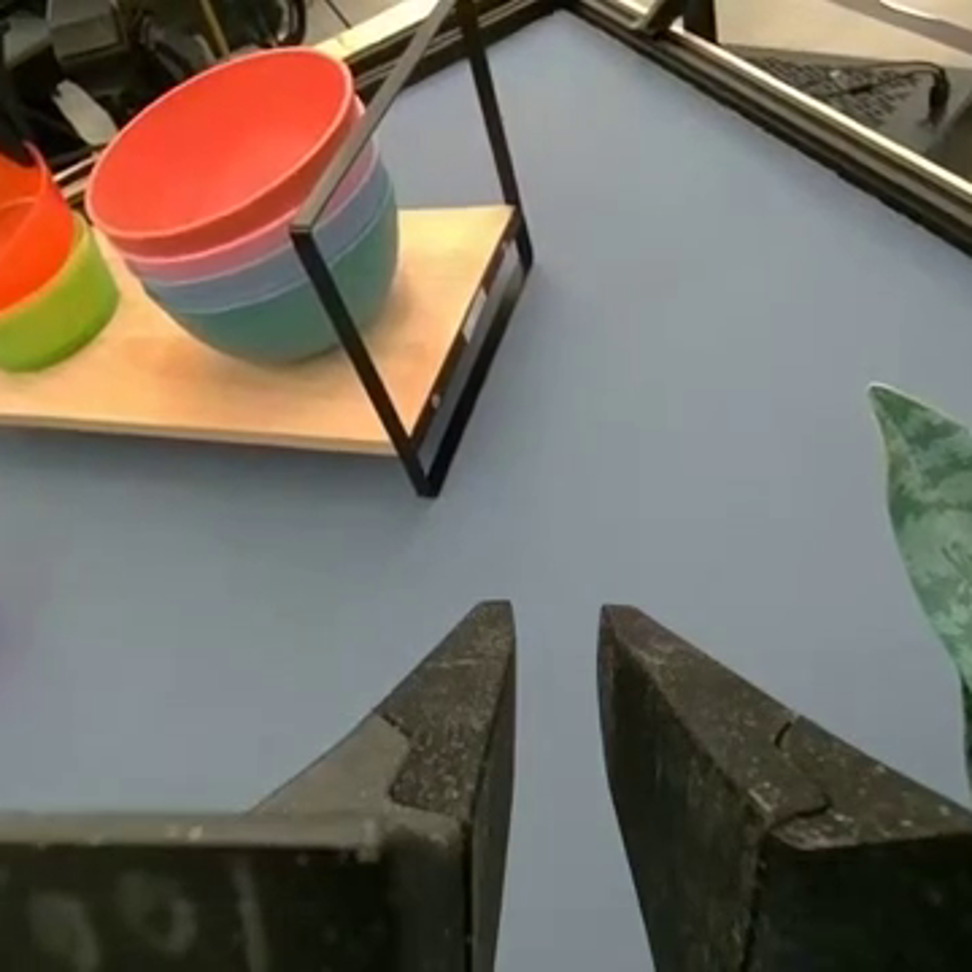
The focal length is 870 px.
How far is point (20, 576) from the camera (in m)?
0.528
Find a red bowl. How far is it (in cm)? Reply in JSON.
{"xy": [211, 166], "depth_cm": 47.2}
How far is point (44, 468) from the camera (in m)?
0.584
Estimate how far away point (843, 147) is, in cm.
53.1
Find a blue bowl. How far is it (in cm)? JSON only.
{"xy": [271, 333], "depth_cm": 44.7}
